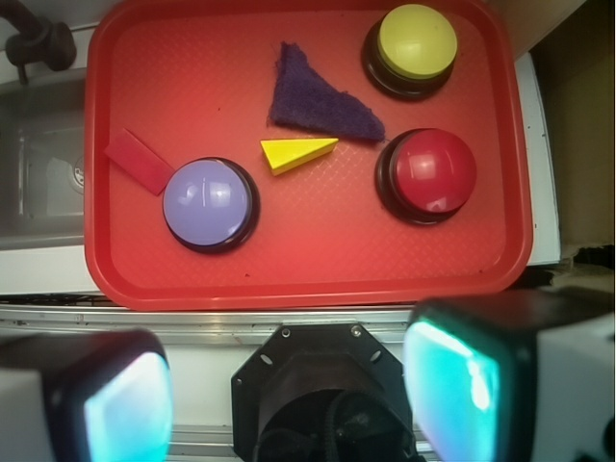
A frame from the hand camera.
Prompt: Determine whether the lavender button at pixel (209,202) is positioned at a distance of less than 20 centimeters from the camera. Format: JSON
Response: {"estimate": false}

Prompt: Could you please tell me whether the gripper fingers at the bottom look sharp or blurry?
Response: Blurry

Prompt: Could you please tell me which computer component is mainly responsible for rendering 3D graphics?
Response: The graphics card (GPU)

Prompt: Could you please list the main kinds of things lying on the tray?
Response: Round buttons, blocks and a cloth

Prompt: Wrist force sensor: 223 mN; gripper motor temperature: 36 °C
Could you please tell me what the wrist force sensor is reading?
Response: The wrist force sensor is reading 223 mN.

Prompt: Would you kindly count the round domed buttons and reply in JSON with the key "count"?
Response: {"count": 3}

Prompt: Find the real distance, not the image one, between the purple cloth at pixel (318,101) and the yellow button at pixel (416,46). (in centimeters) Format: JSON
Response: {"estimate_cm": 9.7}

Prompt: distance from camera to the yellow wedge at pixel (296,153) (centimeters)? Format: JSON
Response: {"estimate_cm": 26.2}

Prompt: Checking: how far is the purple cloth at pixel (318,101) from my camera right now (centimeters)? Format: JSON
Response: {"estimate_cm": 27.9}

